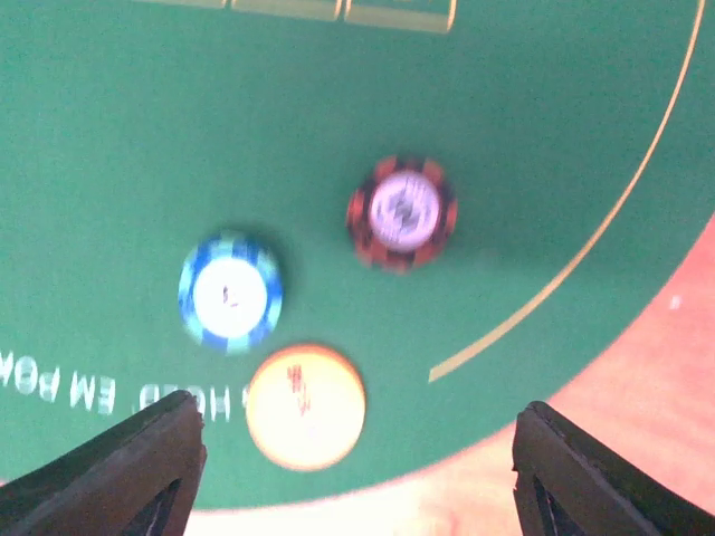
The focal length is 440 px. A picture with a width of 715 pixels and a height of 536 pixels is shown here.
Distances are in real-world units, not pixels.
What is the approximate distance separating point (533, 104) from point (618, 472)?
0.15 meters

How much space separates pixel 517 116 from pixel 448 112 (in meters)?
0.03

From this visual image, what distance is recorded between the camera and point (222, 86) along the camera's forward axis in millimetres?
175

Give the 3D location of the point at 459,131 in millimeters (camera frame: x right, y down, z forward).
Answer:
(41, -55, 177)

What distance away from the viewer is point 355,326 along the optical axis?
181mm

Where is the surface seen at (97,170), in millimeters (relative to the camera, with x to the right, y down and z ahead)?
(-106, -39, 177)

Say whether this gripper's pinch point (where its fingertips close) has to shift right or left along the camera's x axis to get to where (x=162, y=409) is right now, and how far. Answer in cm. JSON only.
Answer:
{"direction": "left", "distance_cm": 3.7}

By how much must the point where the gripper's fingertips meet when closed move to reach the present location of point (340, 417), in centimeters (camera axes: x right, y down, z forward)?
(-0.8, 2.8, 8.4)

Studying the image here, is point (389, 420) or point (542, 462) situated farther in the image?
point (389, 420)

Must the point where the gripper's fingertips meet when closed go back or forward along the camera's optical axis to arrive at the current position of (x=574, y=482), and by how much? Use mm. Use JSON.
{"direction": "back", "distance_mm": 27}

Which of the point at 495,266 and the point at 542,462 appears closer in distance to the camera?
the point at 542,462

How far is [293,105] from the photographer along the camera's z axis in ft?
0.58

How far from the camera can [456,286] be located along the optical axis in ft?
0.59

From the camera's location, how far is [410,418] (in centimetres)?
18.4

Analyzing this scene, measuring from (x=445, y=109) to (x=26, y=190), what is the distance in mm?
174

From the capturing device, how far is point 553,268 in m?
0.18

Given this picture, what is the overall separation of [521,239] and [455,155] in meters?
0.04

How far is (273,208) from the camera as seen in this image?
178 mm

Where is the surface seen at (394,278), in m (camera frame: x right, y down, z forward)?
(0.015, 0.005, 0.180)

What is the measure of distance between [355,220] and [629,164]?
11.5 centimetres

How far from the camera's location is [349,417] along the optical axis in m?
0.18

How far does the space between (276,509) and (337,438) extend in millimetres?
44

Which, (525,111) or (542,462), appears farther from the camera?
(525,111)

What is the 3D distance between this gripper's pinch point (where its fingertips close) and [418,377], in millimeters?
91

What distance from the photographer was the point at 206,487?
185 millimetres
